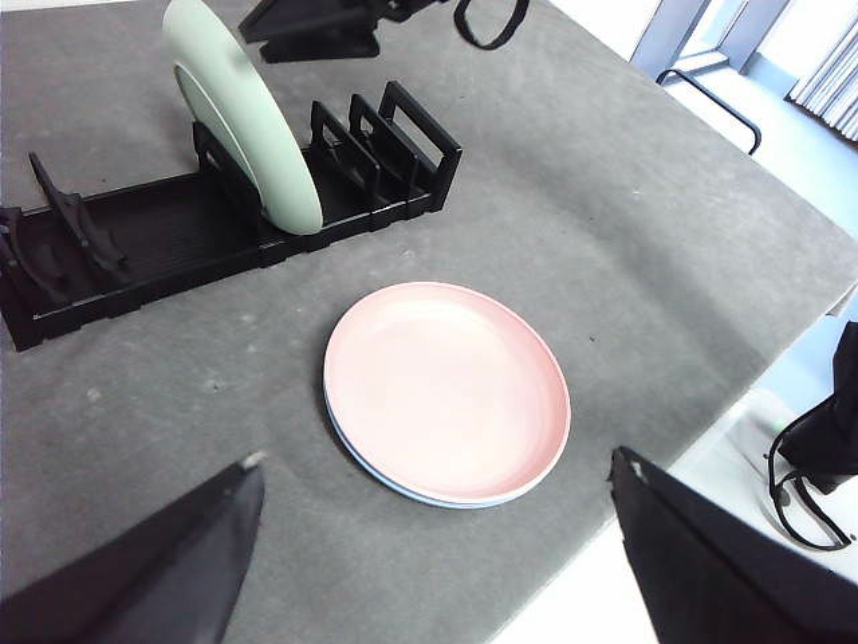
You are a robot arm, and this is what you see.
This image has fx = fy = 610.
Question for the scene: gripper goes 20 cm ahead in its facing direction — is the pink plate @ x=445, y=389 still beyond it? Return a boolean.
True
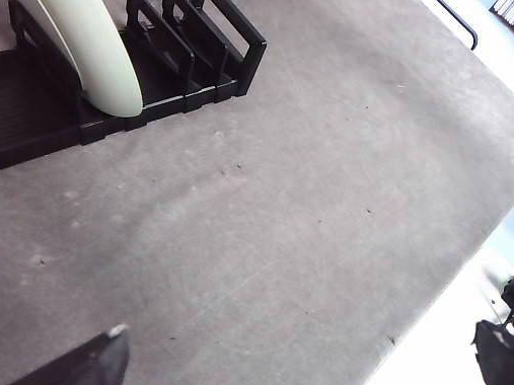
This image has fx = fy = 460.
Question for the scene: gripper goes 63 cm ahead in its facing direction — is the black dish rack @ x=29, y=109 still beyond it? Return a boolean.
False
